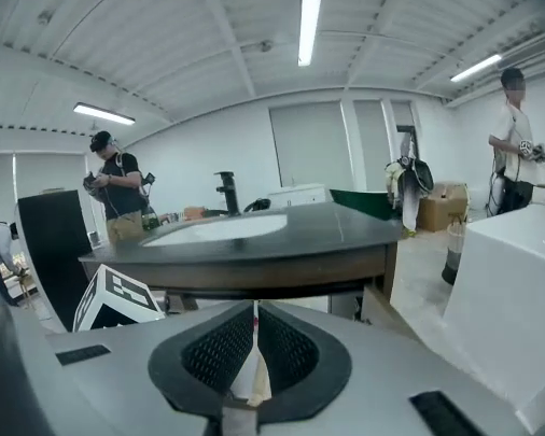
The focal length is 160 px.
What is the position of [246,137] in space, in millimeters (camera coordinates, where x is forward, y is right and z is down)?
(3131, -527, -1668)

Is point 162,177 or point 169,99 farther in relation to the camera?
point 162,177

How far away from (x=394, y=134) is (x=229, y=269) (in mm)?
4337

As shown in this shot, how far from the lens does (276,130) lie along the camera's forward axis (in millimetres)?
3168

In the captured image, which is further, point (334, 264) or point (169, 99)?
point (169, 99)

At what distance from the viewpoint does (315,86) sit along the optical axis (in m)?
2.67

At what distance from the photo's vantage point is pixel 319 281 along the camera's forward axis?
0.24 meters

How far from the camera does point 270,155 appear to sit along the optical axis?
10.448ft

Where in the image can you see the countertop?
[275, 237]

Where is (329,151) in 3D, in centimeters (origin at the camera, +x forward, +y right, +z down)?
(320.8, 119.1, -139.0)

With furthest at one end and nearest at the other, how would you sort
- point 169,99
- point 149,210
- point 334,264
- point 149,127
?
point 149,127
point 169,99
point 149,210
point 334,264

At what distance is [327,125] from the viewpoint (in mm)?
3108

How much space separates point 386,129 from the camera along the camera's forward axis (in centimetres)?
302.3

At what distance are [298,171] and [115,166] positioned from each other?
118.63 inches

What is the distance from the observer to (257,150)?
3.17 metres

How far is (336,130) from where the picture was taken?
10.229 feet

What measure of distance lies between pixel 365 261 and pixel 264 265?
15.1cm

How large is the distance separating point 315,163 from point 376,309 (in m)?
3.39
